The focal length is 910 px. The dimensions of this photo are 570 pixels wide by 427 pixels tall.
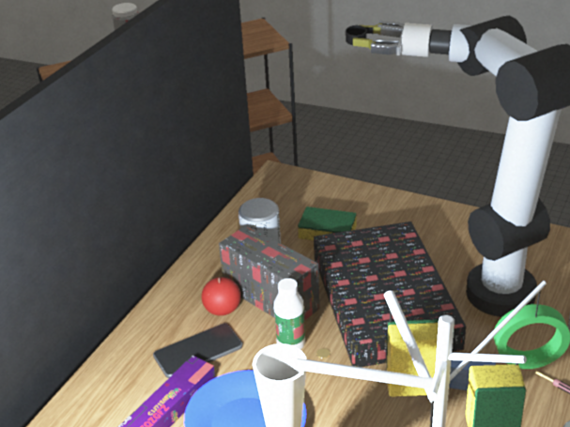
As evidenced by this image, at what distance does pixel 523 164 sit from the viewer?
139.4cm

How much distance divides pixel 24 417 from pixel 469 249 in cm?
85.5

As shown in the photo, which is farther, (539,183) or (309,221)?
(309,221)

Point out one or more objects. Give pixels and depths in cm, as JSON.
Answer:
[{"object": "sponge", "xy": [495, 403], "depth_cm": 104.2}, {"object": "box", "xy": [267, 269], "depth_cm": 153.8}]

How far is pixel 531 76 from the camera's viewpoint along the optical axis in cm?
127.4

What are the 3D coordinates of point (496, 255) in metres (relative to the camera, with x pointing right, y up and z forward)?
(0.346, -0.069, 1.495)

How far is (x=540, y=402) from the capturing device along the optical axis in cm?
141.1

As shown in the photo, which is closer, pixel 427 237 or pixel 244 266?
pixel 244 266

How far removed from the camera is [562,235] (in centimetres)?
174.6

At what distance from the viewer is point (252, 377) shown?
1453 millimetres

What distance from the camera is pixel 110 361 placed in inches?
59.98

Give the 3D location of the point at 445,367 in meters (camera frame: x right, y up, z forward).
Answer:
(0.195, -0.187, 1.108)

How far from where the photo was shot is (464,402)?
4.650 feet

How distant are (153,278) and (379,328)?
0.503 metres

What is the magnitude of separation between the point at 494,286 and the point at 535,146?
0.982 ft

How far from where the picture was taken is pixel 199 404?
1414mm

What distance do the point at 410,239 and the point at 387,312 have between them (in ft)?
0.672

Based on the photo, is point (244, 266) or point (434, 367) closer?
point (434, 367)
